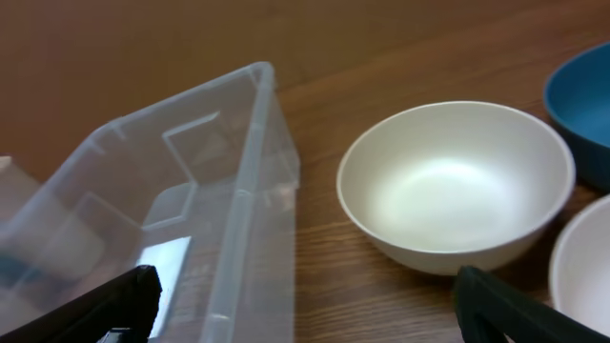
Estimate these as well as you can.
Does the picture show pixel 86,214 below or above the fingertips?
Above.
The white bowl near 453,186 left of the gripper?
No.
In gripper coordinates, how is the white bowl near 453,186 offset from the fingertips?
146 mm to the right / 68 mm down / 197 mm forward.
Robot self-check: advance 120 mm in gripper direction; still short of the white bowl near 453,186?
Yes.
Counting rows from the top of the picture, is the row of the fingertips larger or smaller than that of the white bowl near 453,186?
Larger.
